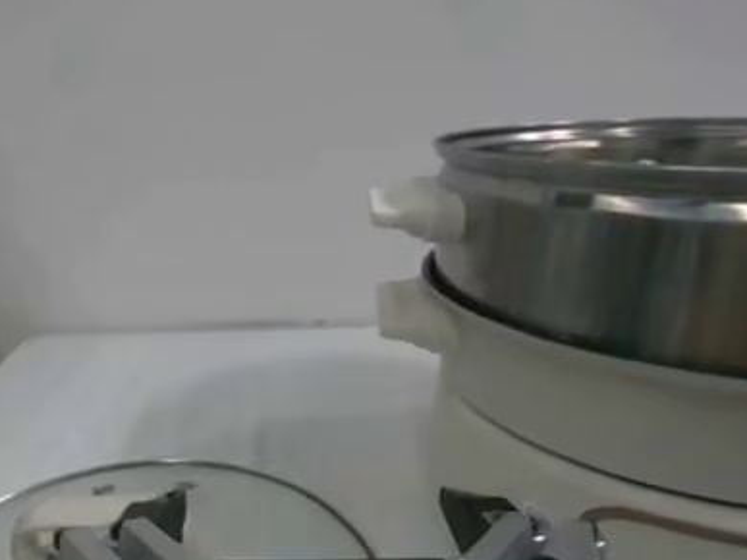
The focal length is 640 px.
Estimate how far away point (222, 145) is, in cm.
65.7
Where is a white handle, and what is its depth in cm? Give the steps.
Position in the image: (415, 205)
Edges: (369, 208), (464, 208)
Span in the image = 464 − 369 = 95 px
Real span ≈ 4.8 cm
Depth = focal length × real span / span in the image = 640 × 4.8 / 95 = 32.3 cm
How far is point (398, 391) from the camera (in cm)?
55.9
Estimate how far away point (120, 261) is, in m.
0.71
